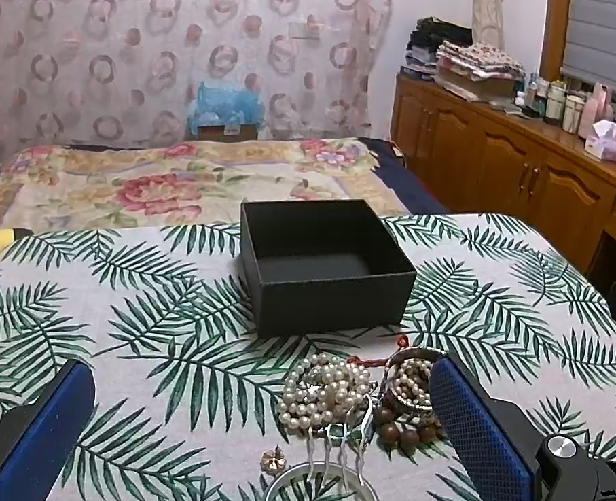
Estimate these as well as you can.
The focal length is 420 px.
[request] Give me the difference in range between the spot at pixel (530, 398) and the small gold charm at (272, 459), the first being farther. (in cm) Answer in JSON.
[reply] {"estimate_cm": 5.8}
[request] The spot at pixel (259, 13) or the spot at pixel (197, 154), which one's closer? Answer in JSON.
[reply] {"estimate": "spot at pixel (197, 154)"}
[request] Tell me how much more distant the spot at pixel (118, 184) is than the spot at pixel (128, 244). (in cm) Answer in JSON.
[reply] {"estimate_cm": 79.0}
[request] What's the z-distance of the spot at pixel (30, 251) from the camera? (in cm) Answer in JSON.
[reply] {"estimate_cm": 38.6}
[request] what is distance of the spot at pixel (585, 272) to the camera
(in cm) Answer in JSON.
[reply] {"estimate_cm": 121.1}
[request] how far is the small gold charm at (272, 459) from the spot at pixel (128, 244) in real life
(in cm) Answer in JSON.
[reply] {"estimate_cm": 28.4}
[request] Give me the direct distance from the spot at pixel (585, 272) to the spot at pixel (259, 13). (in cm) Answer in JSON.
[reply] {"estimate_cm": 188.8}
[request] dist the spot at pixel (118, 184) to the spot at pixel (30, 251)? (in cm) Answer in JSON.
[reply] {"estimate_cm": 89.7}
